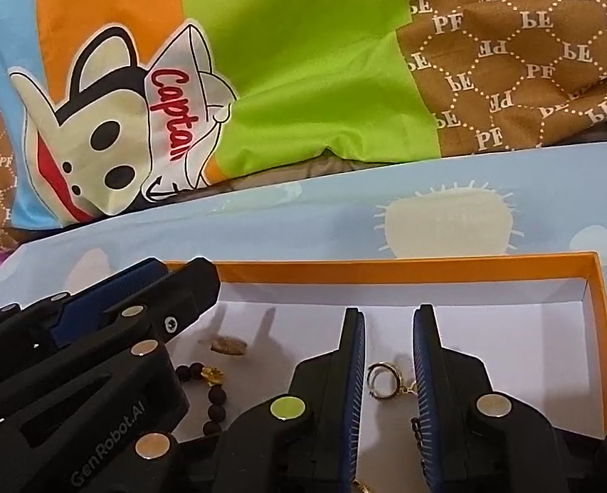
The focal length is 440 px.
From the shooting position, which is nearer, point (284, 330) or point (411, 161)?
point (284, 330)

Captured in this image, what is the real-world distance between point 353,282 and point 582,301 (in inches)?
3.77

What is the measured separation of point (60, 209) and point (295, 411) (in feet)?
1.210

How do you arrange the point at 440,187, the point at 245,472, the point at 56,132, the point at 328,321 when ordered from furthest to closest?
the point at 56,132
the point at 440,187
the point at 328,321
the point at 245,472

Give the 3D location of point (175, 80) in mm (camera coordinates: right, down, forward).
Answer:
(-97, -117, 296)

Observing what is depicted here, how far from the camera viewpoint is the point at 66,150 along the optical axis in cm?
31.4

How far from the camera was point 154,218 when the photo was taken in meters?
0.304

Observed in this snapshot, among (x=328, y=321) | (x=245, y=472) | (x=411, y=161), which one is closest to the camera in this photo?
(x=245, y=472)

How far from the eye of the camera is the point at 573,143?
0.228 meters

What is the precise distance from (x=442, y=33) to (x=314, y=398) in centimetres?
21.9

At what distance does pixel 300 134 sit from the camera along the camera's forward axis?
0.282 metres

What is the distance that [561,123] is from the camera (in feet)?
0.715

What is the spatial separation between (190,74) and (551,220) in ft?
0.831

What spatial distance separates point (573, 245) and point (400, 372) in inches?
3.76

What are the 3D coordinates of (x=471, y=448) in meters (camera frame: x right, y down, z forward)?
(0.029, 0.038, 0.071)

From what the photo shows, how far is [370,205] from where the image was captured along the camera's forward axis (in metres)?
0.232

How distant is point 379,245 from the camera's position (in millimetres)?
213

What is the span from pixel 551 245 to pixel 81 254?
1.031 ft

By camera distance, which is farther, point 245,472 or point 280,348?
point 280,348

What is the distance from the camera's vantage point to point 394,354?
0.172 metres

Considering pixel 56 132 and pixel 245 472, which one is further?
pixel 56 132

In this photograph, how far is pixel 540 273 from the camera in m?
0.149

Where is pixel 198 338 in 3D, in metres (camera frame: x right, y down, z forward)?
(-0.054, 0.046, 0.215)
